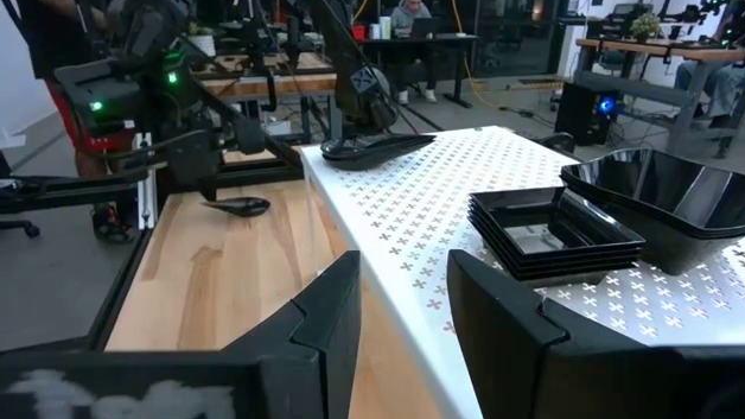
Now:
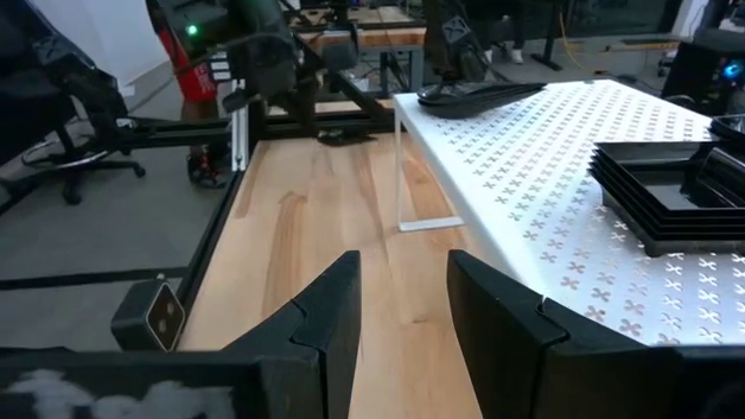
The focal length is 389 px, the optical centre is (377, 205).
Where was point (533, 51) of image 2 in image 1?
[444, 91]
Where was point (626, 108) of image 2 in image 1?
[508, 153]
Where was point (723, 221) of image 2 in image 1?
[567, 259]
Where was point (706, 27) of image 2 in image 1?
[582, 70]
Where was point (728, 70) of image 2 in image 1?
[603, 105]
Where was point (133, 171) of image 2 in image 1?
[23, 231]
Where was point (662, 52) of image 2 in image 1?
[552, 90]
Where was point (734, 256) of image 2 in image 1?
[585, 285]
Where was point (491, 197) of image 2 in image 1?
[386, 249]
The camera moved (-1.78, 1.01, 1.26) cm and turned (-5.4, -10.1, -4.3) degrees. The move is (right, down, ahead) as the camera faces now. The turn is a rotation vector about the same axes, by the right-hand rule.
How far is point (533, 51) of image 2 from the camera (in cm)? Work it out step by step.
Match in image 1: (444, 91)
Lens distortion: small
Corrected for the turn = (444, 91) rotated by (5.4, 10.1, 4.3) degrees = (532, 51)
Disparity in x = 532 - 533 = -1 px, too small to triangulate
Depth ~ 428.9 cm
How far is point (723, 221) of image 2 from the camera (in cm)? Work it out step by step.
Match in image 1: (567, 259)
Lens distortion: small
Corrected for the turn = (567, 259) rotated by (5.4, 10.1, 4.3) degrees = (654, 244)
Disparity in x = 654 - 723 = -69 px
Pixels from centre = 654 - 377 = 277 px
Depth = (focal length * move right - pixels from centre * move ahead) / disparity = (389 * (-1.78) - 277 * 1.26) / (-69) = (-692.42 - 349.02) / (-69) = -1041.44 / (-69) = 15.1 cm
